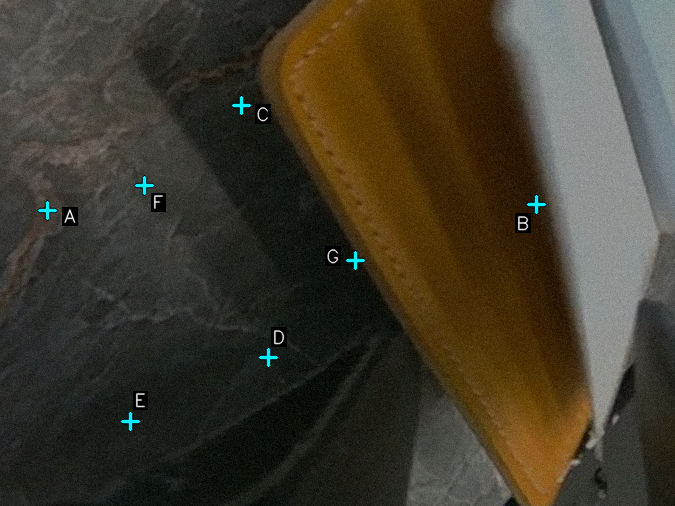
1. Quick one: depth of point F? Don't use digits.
Twelve centimetres.
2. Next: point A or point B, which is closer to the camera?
Point A.
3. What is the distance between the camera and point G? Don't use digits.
Fifteen centimetres.
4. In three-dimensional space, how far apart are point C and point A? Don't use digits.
Three centimetres.
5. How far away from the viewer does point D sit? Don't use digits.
Fourteen centimetres.
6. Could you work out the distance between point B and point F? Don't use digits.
Seven centimetres.
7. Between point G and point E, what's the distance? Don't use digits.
Four centimetres.
